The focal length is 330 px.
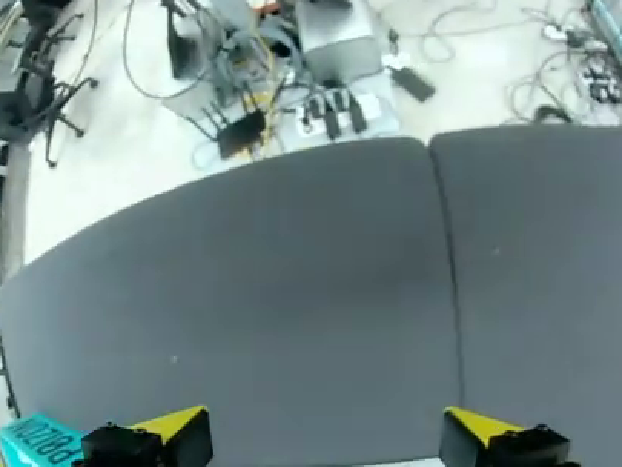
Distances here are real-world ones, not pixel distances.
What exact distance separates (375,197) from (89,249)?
480mm

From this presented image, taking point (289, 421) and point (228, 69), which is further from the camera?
point (228, 69)

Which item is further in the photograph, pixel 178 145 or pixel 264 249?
pixel 178 145

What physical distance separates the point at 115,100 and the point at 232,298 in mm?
1878

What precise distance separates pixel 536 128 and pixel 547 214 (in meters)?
0.103

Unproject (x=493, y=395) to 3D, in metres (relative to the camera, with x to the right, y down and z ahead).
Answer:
(0.201, 0.170, 0.280)

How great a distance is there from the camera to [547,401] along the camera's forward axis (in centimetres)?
25.8

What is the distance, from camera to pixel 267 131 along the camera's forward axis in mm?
1110

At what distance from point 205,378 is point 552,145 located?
0.522m

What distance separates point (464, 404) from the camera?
28.9 centimetres

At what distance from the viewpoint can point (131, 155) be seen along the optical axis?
148.1 cm

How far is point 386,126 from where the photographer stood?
1004mm

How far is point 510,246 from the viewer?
29.5cm

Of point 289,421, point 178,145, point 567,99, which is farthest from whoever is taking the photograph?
point 178,145

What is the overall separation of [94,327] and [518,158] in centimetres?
67.2

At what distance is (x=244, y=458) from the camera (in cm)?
35.6

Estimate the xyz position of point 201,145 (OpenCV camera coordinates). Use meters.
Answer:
(-0.436, -0.367, 1.229)

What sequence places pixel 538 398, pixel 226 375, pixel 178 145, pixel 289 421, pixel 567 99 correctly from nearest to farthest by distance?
pixel 538 398
pixel 289 421
pixel 226 375
pixel 567 99
pixel 178 145

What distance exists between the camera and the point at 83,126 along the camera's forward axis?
1688 millimetres

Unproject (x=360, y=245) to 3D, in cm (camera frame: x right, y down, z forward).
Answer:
(5.2, 1.2, 34.3)

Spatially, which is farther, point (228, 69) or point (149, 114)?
point (149, 114)

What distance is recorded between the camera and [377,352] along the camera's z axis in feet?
1.066

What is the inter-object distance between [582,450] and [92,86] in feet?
8.873
